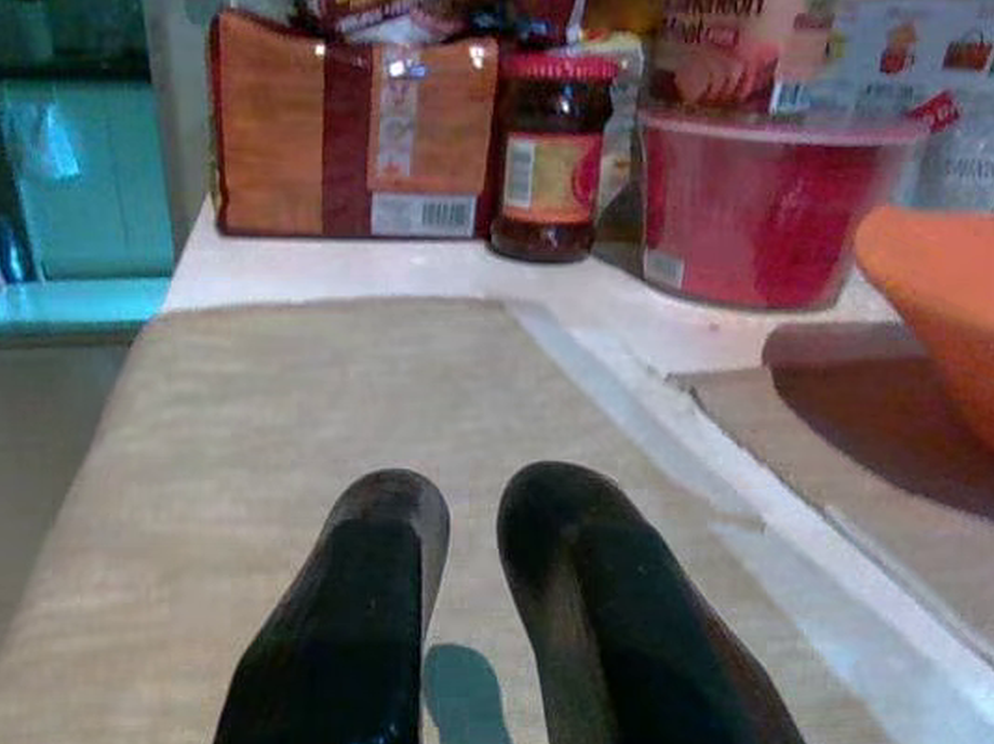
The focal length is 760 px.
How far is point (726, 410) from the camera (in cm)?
27.7
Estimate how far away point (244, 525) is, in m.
0.204
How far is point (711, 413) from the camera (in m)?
0.274
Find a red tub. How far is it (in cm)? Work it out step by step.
Pixel: (754, 205)
Edge pixels: (775, 307), (783, 123)
Span in pixels = √((783 - 775)² + (307 - 123)²) = 184 px
Physical span ≈ 8.7 cm
Depth = focal length · physical span / span in pixels = 760 · 8.7 / 184 = 35.9 cm
